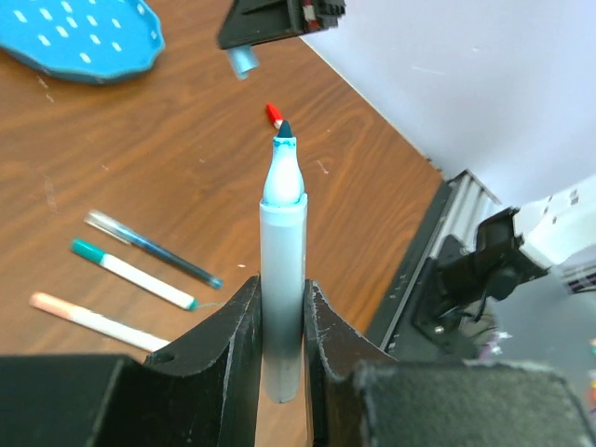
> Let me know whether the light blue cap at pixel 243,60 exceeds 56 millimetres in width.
No.
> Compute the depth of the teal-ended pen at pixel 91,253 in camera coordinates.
It's roughly 321 millimetres from the lens.
